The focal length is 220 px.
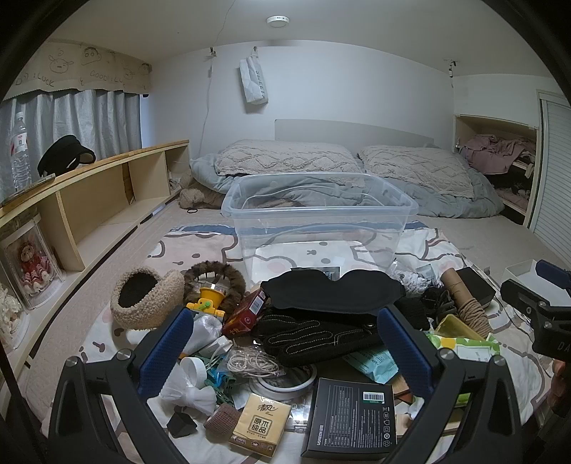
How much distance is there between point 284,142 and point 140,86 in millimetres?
1017

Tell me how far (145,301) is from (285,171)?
2.550 feet

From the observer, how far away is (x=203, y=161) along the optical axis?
89.6cm

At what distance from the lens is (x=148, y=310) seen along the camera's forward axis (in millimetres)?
291

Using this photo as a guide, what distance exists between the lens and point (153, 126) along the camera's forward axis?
1.14m

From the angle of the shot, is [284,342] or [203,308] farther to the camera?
[203,308]

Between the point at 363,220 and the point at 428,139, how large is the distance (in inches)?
55.00

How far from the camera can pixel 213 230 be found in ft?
2.30

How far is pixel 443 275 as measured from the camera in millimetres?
372

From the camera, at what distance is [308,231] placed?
1.293ft

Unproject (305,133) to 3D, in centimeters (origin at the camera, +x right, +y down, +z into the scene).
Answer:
(13.4, -67.7, 121.2)

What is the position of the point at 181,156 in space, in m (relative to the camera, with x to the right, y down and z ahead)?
(-0.670, -0.580, 1.247)

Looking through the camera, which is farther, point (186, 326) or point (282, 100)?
point (282, 100)

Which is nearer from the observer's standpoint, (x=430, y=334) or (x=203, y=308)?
(x=430, y=334)

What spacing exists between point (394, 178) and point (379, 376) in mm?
940

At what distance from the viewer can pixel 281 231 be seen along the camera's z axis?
39.5 centimetres

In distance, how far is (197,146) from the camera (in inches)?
48.78
